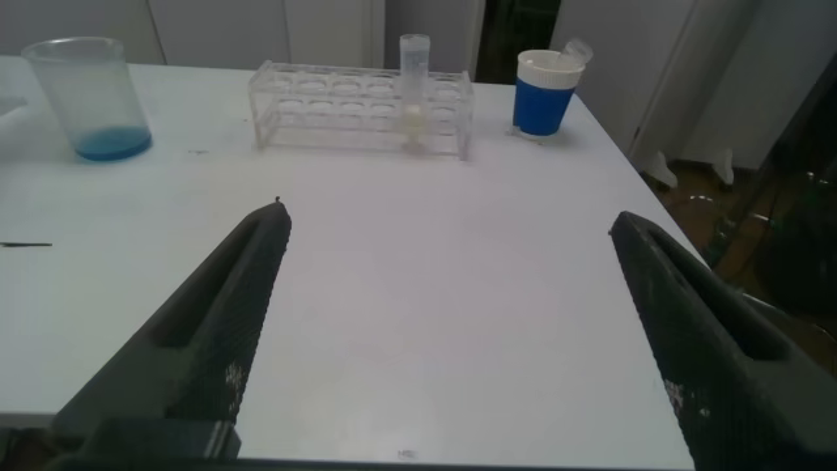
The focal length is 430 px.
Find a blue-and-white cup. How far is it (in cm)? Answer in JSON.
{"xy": [551, 69], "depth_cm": 47.3}
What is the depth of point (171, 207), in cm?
39.0
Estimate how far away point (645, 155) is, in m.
1.71
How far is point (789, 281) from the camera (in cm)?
131.2
